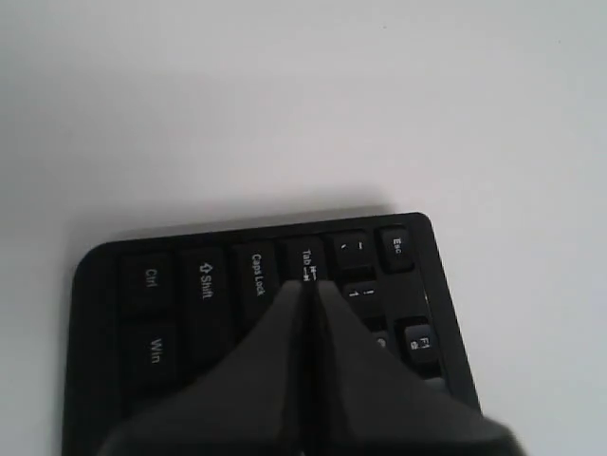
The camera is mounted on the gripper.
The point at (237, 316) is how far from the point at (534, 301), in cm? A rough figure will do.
roughly 14 cm
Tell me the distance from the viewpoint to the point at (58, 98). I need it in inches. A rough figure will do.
Roughly 8 in.
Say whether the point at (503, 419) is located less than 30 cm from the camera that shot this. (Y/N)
Y
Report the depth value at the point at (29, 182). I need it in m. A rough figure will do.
The camera is 0.18 m from the point at (29, 182).
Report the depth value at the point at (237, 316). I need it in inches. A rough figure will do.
7 in, roughly.
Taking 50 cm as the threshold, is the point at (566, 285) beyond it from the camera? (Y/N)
N
